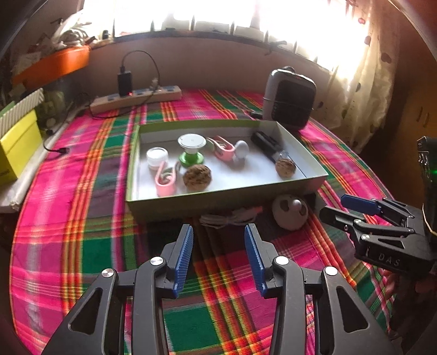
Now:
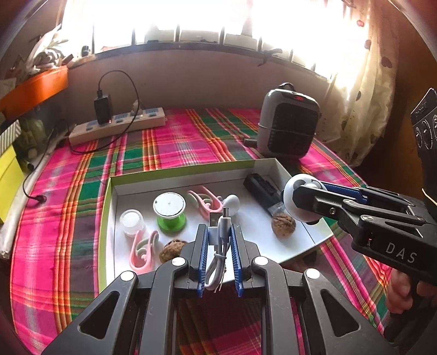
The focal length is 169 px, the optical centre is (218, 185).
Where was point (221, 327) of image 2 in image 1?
[234, 243]
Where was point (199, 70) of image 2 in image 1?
[211, 56]
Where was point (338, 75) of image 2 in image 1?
[339, 68]
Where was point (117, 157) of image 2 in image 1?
[139, 119]
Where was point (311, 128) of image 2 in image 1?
[309, 103]
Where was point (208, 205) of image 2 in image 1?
[222, 147]
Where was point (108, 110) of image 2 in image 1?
[130, 84]
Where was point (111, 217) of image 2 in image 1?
[137, 154]
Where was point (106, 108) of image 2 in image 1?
[128, 81]
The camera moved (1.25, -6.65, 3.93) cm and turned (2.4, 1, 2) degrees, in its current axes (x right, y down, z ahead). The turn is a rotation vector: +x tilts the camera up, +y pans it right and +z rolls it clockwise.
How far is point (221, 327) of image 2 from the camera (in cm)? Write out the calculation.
Same point in image 1: (234, 243)
Lens distortion: too large to triangulate
Estimated depth ≈ 11.1 cm
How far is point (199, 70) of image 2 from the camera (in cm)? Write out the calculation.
Same point in image 1: (211, 56)
Lens distortion: too large to triangulate
Estimated depth ≈ 42.9 cm
